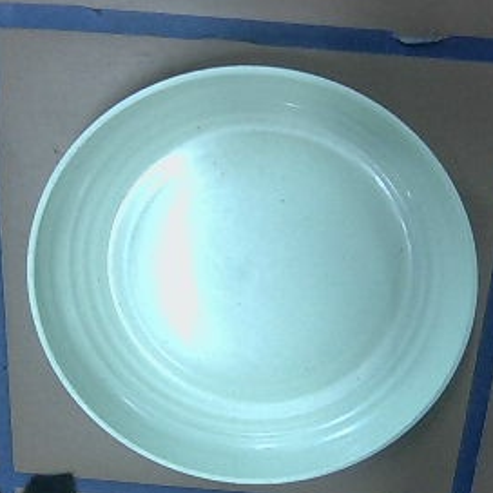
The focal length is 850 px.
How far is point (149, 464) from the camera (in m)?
0.439
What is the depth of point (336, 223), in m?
0.377
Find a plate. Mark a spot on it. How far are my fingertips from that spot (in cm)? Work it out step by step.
Where the fingertips would meet: at (330, 491), depth ≈ 15.9 cm
Plate: at (252, 256), depth ≈ 38.6 cm
Forward = object depth − fingertip depth = 38.6 − 15.9 = 22.7 cm
Right of the fingertips ≈ -1.9 cm
Down from the fingertips ≈ -5.2 cm
Distance = √(forward² + right² + down²) = √(22.7² + (-1.9)² + (-5.2)²) = 23.4 cm
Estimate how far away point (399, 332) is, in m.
0.391
